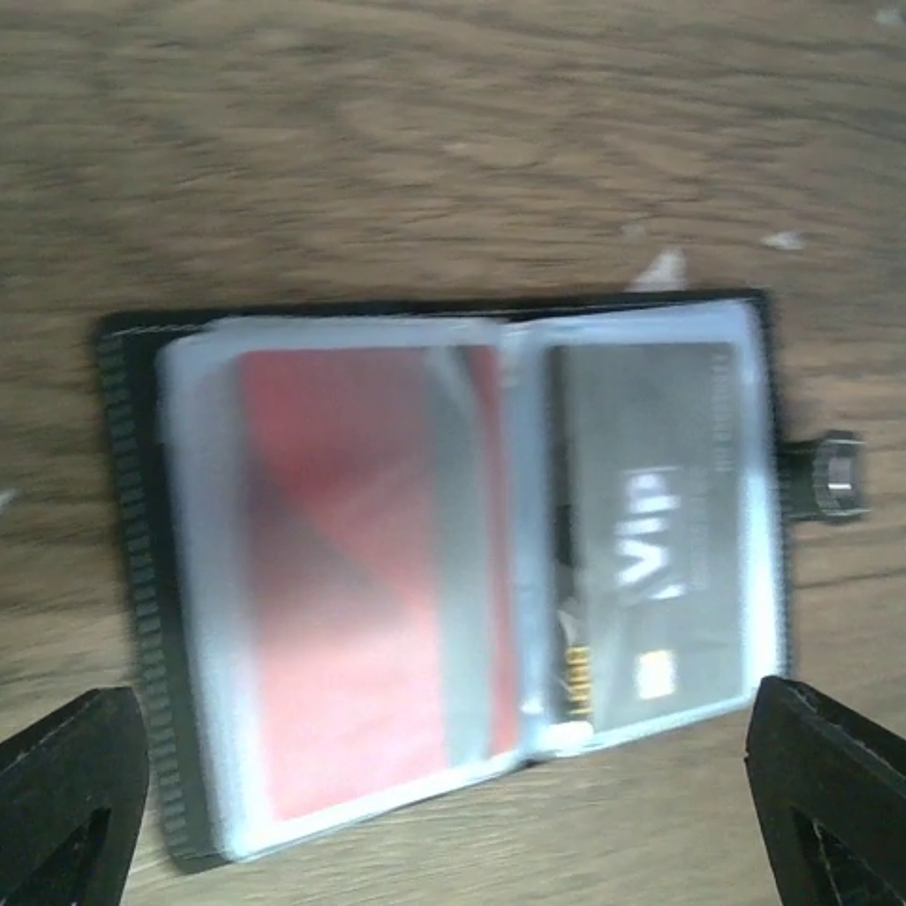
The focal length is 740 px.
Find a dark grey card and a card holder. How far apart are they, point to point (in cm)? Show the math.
Dark grey card: at (648, 419), depth ≈ 16.4 cm
Card holder: at (450, 546), depth ≈ 14.6 cm
Difference across the image ≈ 5.1 cm
Depth difference = 16.4 − 14.6 = 1.8 cm
Straight-line distance = √(difference across the image² + depth difference²) = √(5.1² + 1.8²) = 5.4 cm
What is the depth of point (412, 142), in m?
0.152
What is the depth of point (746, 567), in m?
0.178
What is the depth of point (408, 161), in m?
0.152
